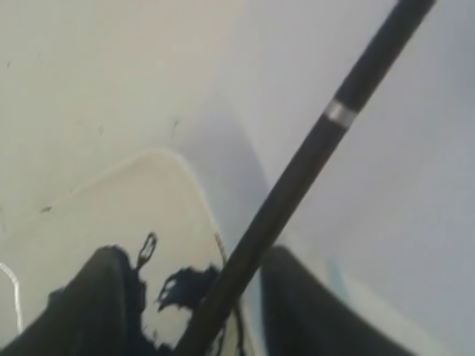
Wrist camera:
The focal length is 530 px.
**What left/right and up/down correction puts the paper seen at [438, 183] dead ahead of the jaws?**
Right 0.086 m and up 0.000 m.

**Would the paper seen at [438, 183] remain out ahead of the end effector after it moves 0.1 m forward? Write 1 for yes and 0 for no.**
0

